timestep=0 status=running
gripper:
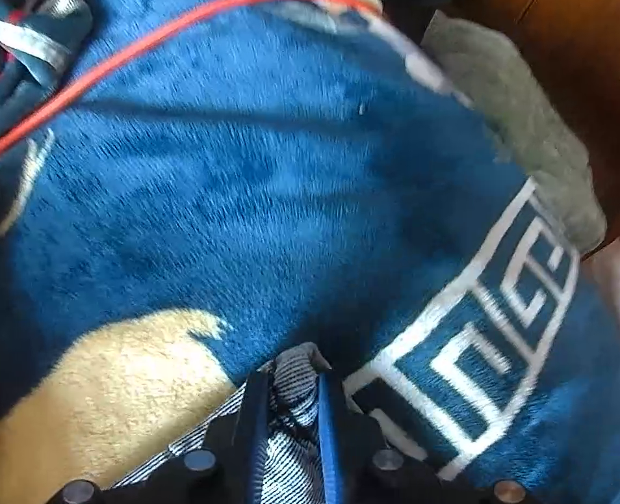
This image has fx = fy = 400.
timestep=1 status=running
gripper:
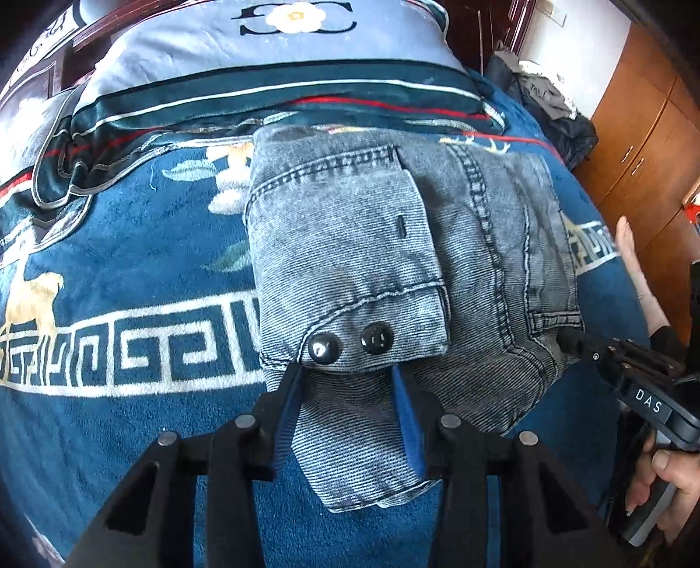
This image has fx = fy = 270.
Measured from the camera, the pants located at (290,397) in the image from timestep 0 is 11.7 cm away.
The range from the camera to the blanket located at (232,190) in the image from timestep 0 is 14.5 cm.
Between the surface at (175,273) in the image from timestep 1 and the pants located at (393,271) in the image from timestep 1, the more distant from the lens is the surface at (175,273) in the image from timestep 1.
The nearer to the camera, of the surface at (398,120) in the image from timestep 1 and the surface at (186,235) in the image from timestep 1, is the surface at (186,235) in the image from timestep 1.
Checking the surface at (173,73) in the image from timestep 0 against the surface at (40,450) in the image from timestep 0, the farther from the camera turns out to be the surface at (173,73) in the image from timestep 0.
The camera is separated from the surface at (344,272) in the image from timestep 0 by 14.4 cm.
